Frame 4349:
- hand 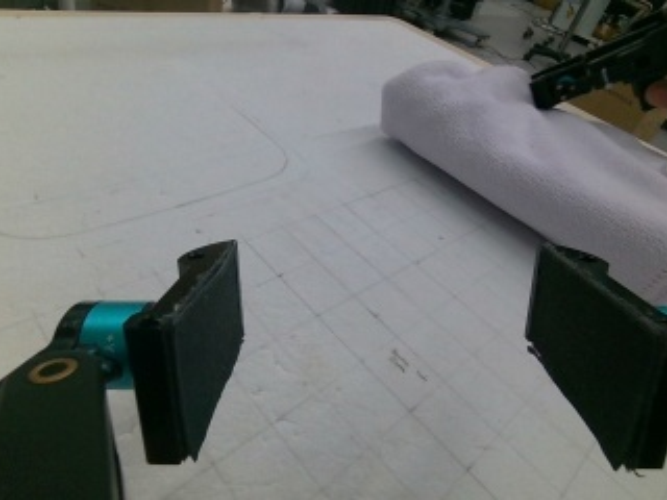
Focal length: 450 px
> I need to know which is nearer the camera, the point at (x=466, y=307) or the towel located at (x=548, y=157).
the point at (x=466, y=307)
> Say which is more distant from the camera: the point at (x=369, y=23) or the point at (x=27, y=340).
the point at (x=369, y=23)
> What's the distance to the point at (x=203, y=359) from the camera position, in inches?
3.1 inches
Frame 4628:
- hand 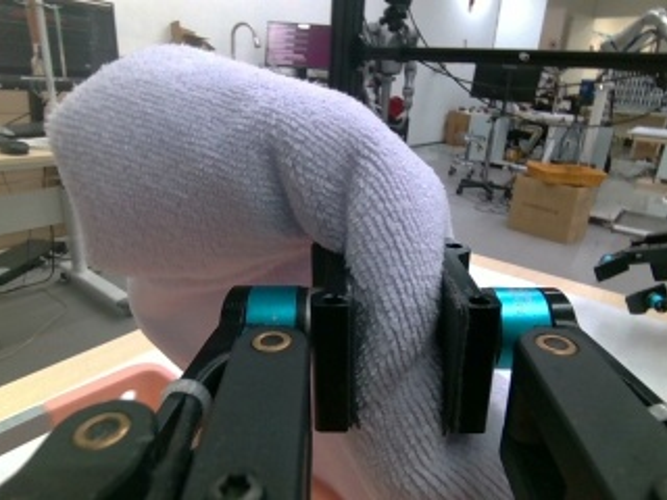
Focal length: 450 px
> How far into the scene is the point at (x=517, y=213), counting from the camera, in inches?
116.7 inches
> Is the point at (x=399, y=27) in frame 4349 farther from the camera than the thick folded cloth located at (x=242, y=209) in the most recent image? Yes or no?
yes
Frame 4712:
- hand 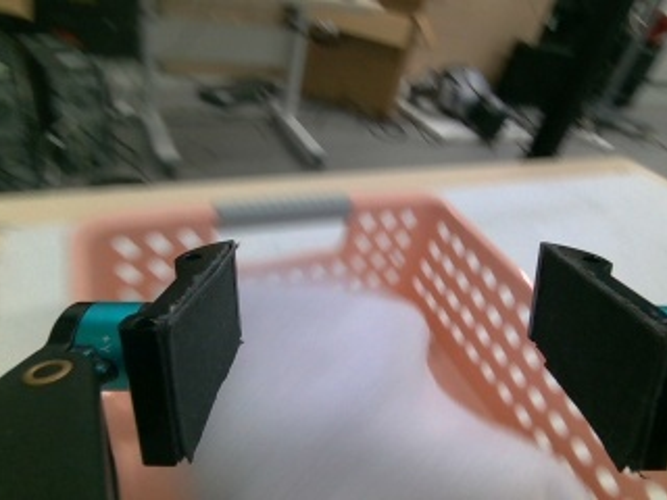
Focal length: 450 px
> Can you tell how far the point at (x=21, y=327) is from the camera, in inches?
10.7 inches
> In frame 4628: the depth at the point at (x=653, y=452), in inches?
1.9 inches
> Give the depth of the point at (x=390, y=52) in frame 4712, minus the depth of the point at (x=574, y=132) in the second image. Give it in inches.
-50.9 inches
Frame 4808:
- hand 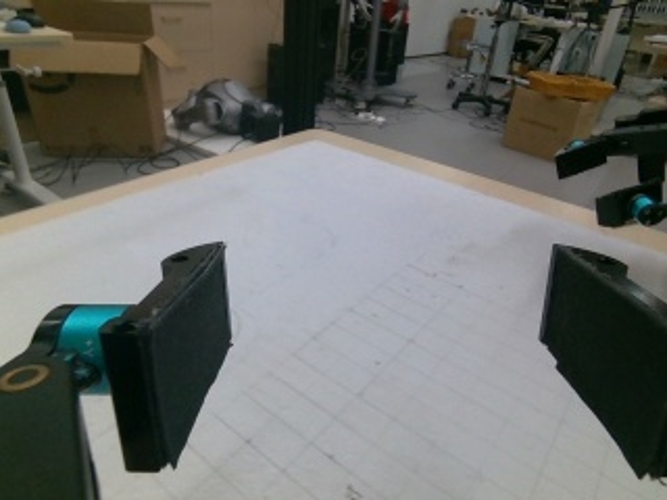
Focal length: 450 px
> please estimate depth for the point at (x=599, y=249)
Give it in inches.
16.5 inches
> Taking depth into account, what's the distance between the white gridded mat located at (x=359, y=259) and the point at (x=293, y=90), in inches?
46.1 inches
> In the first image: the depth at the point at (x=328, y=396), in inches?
5.7 inches
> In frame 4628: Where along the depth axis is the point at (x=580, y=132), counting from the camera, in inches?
137.6 inches
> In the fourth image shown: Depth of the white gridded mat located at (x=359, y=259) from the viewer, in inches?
14.7 inches
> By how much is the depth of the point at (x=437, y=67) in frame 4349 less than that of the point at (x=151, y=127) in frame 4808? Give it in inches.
75.0 inches
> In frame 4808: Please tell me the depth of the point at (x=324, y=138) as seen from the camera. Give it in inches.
28.0 inches
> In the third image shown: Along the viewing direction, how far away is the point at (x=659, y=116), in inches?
147.7 inches
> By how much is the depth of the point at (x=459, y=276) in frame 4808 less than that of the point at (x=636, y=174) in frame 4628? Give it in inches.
154.0 inches
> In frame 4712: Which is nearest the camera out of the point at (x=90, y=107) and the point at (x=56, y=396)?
the point at (x=56, y=396)
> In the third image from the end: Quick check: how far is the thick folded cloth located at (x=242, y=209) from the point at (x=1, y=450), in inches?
9.5 inches
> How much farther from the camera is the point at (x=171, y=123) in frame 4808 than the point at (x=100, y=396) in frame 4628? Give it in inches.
89.9 inches
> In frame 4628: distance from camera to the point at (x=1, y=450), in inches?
9.3 inches
